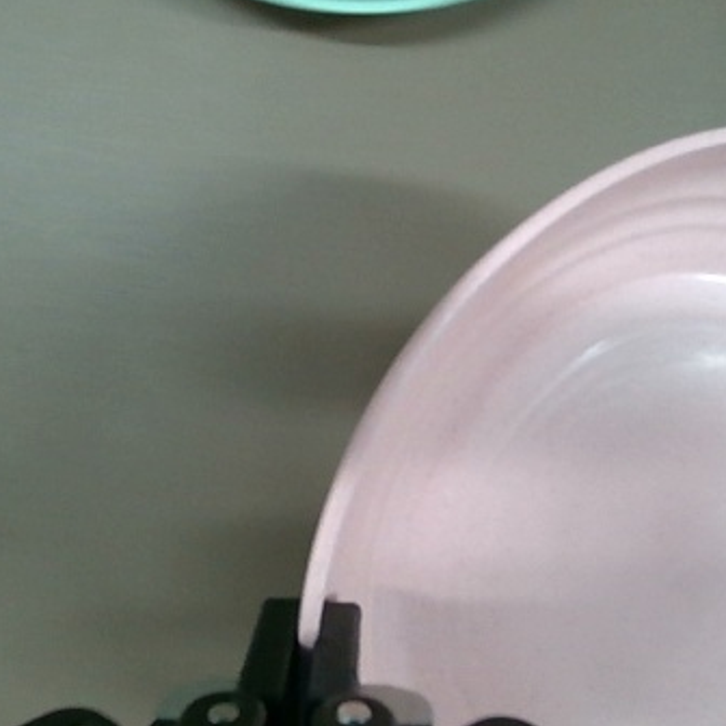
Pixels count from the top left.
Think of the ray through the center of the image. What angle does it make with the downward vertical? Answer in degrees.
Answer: 9
